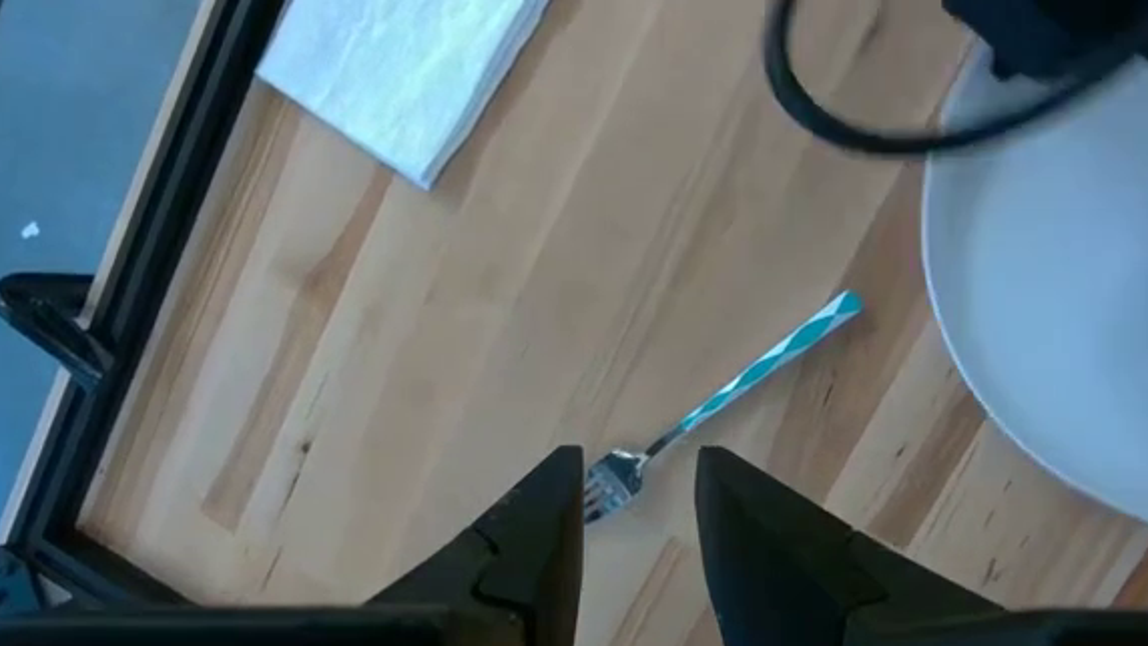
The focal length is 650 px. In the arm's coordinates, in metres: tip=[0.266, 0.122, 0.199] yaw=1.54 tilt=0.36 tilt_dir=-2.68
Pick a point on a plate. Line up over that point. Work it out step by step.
Plate: pixel (1076, 247)
Going straight down, the gripper lands at: (692, 393)
Gap right in the picture ~ 0.171 m
Gap up in the picture ~ 0.067 m
Picture right, in the arm's axes = (cos(yaw), sin(yaw)) = (cos(1.54), sin(1.54)) = (0.031, 1.000)
Picture up, in the arm's axes = (-sin(yaw), cos(yaw)) = (-1.000, 0.031)
Move = gap right * picture right + gap up * picture up = 0.171 * (0.031, 1.000) + 0.067 * (-1.000, 0.031) = (-0.062, 0.173) m
New position = tip + move = (0.266, 0.122) + (-0.062, 0.173) = (0.204, 0.295) m
Length of the move = sqrt((-0.062)**2 + 0.173**2) = 0.184 m
Lined up before moving (within 0.02 m)? 0.184 >= 0.02, so no
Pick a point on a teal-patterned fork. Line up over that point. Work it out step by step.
Teal-patterned fork: pixel (613, 484)
Going straight down, the gripper lands at: (692, 393)
Gap right in the picture ~ -0.039 m
Gap up in the picture ~ -0.045 m
Picture right, in the arm's axes = (cos(yaw), sin(yaw)) = (cos(1.54), sin(1.54)) = (0.031, 1.000)
Picture up, in the arm's axes = (-sin(yaw), cos(yaw)) = (-1.000, 0.031)
Move = gap right * picture right + gap up * picture up = -0.039 * (0.031, 1.000) + (-0.045) * (-1.000, 0.031) = (0.044, -0.040) m
New position = tip + move = (0.266, 0.122) + (0.044, -0.040) = (0.310, 0.082) m
Length of the move = sqrt(0.044**2 + (-0.040)**2) = 0.059 m
Lined up before moving (within 0.02 m)? 0.059 >= 0.02, so no
